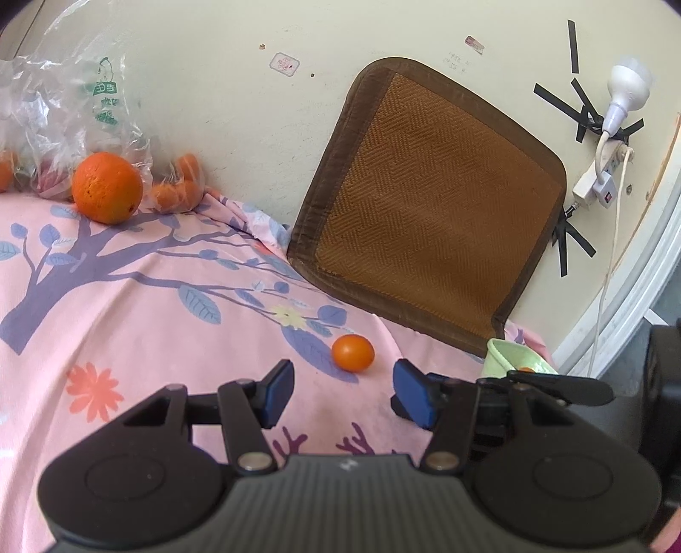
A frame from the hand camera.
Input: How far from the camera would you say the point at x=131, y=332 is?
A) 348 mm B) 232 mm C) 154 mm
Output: C) 154 mm
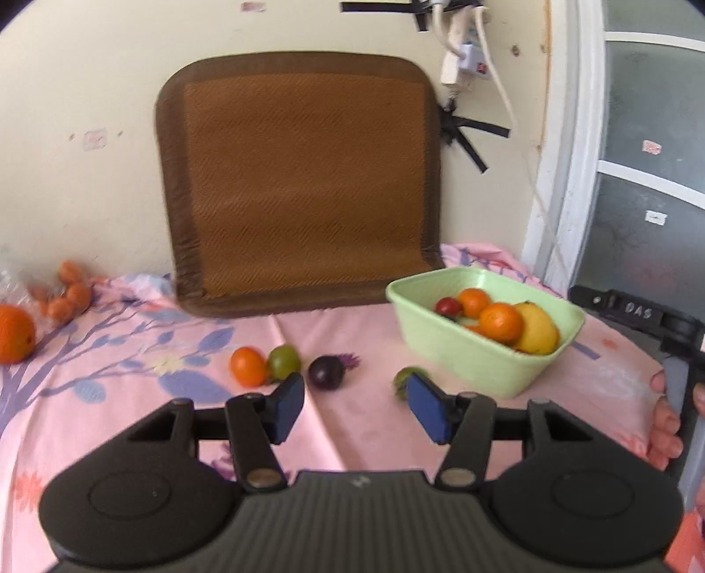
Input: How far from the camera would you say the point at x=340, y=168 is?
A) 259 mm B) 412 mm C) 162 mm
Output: B) 412 mm
